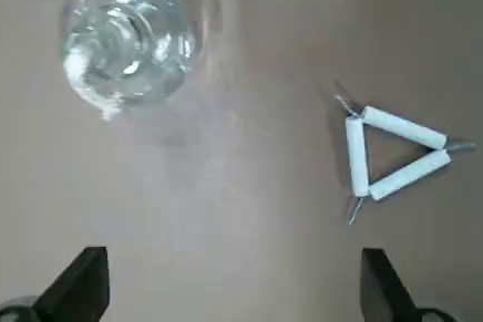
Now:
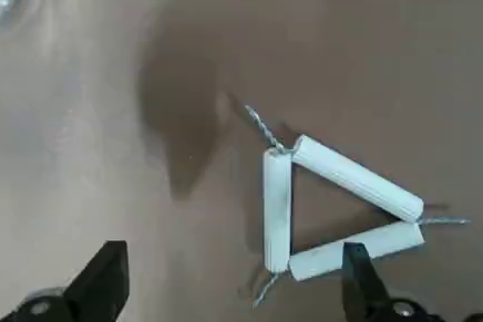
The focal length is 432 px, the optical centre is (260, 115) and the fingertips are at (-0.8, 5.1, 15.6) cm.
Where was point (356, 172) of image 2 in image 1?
[402, 124]
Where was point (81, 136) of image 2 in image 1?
[230, 131]
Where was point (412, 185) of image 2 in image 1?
[437, 126]
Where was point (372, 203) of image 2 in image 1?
[414, 141]
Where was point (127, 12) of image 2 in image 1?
[257, 49]
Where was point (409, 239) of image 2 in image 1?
[441, 160]
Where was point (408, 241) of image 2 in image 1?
[440, 162]
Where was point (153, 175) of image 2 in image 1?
[276, 146]
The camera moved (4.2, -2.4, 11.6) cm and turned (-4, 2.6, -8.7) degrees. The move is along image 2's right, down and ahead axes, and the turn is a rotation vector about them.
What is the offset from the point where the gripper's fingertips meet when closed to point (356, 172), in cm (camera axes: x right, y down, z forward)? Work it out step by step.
In image 1: (402, 124)
Lens distortion: small
Corrected for the turn = (402, 124) rotated by (4, -2.6, 8.7) degrees = (380, 114)
Shift in y = 114 − 172 = -58 px
Pixels from centre = 114 − 115 = -1 px
Depth = (focal length × move down − pixels from centre × move ahead) / shift = (432 × (-2.4) − (-1) × 11.6) / (-58) = (-1036.8 − (-11.6)) / (-58) = -1025.2 / (-58) = 17.7 cm
Right of the camera = (x − centre x) × depth / focal length = (356 − 260) × 17.7 / 432 = 3.9 cm
Down from the camera = (y − centre y) × depth / focal length = (172 − 115) × 17.7 / 432 = 2.3 cm
Offset = (right, down, depth) − fingertips = (3.9, 2.3, 17.7) − (-0.8, 5.1, 15.6) = (4.7, -2.8, 2.1) cm
Would closing now pinch that exact spot? no
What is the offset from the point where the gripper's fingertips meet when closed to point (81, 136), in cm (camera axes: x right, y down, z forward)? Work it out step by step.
In image 1: (230, 131)
Lens distortion: small
Corrected for the turn = (230, 131) rotated by (4, -2.6, 8.7) degrees = (210, 95)
Shift in x = 210 − 81 = 129 px
Pixels from centre = 210 − 260 = -50 px
Depth = (focal length × move right − pixels from centre × move ahead) / shift = (432 × 4.2 − (-50) × 11.6) / 129 = (1814.4 − (-580)) / 129 = 2394.4 / 129 = 18.6 cm
Right of the camera = (x − centre x) × depth / focal length = (81 − 260) × 18.6 / 432 = -7.7 cm
Down from the camera = (y − centre y) × depth / focal length = (136 − 115) × 18.6 / 432 = 0.9 cm
Offset = (right, down, depth) − fingertips = (-7.7, 0.9, 18.6) − (-0.8, 5.1, 15.6) = (-6.9, -4.2, 3.0) cm
Would closing now pinch that exact spot? no
